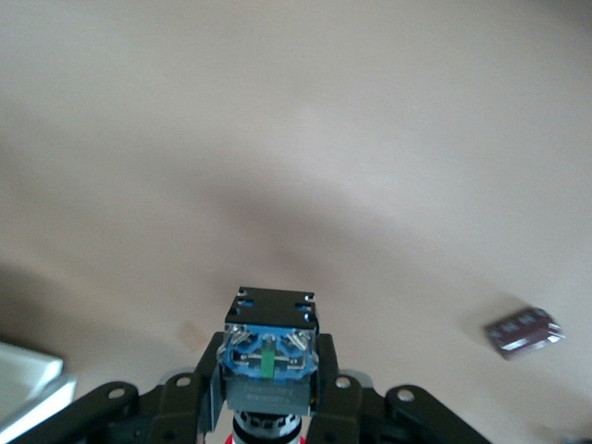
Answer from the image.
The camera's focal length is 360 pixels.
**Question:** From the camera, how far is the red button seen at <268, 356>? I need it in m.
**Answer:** 0.135 m

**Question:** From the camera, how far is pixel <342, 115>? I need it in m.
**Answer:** 0.325 m

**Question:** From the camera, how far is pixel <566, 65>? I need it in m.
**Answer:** 0.307 m

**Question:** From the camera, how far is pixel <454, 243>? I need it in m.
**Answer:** 0.332 m

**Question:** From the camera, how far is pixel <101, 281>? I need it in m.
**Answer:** 0.359 m

